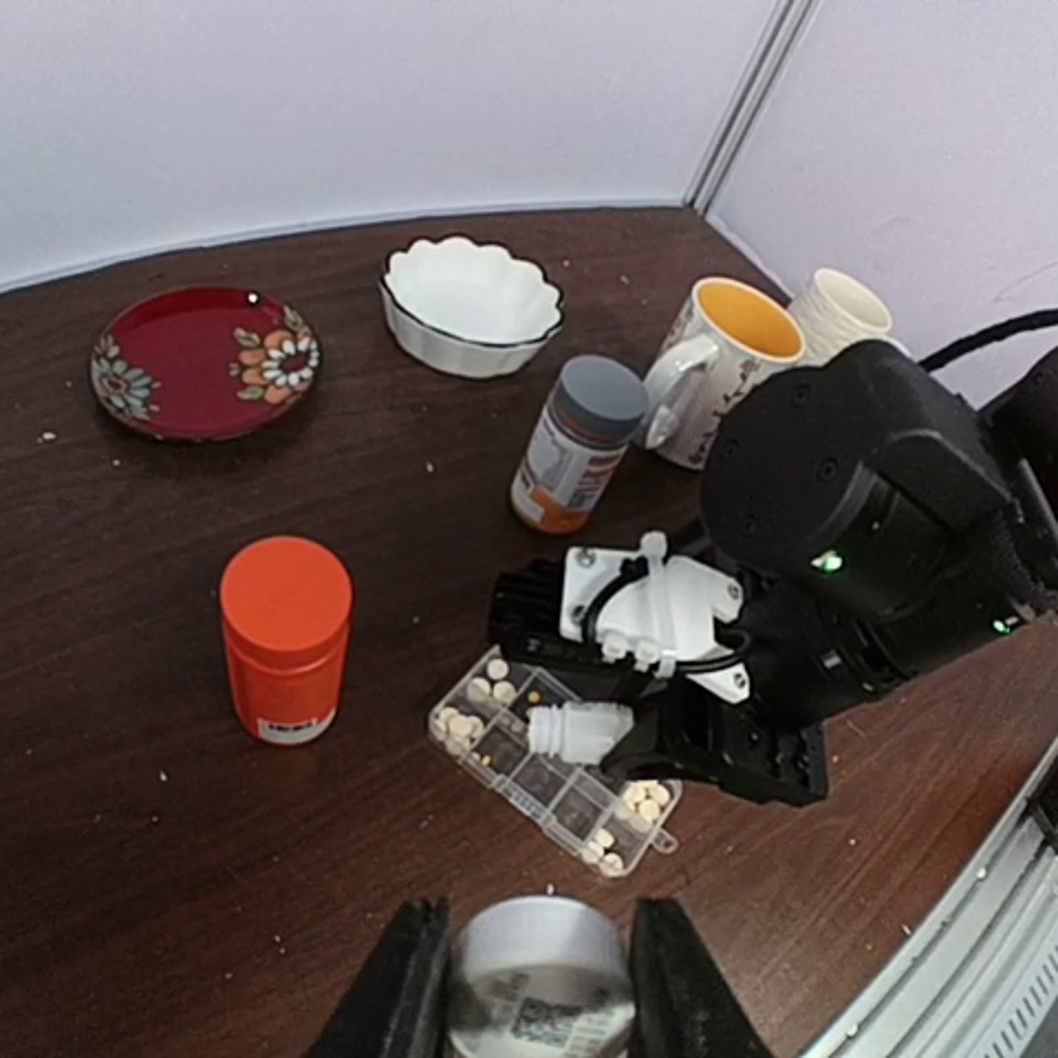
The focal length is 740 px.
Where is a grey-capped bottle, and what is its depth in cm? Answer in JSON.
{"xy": [580, 441], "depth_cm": 40.1}
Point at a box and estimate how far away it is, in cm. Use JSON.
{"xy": [479, 717], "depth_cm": 38.0}
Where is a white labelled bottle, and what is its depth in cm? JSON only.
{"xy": [534, 981], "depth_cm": 7.7}
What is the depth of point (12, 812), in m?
0.278
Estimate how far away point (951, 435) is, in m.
0.161
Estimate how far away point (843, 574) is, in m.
0.182
